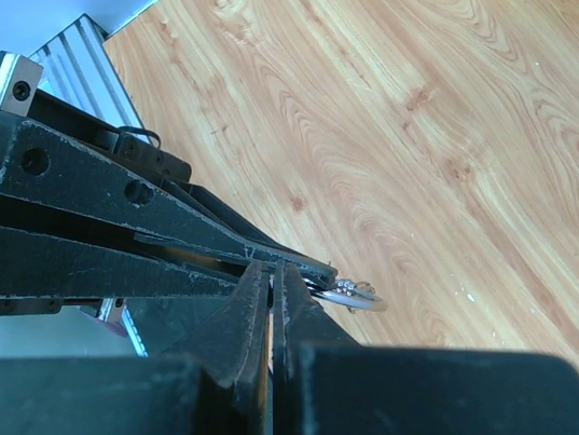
How much is the distance from the spot at pixel 45,182 to the spot at pixel 495,25 (cm)? 49.9
For this image, is the camera closer to the spot at pixel 335,328 or not, when compared with the spot at pixel 68,291? Answer yes or no. Yes.
Compute the depth of the spot at pixel 442,67 in camera coordinates. Give it in cm. 49.5
how far past the spot at pixel 45,182 is the spot at pixel 495,25, depth-wise
Give it in cm. 36.4
I want to know how far the spot at pixel 546,295 is from the camera. Give it in cm. 43.4
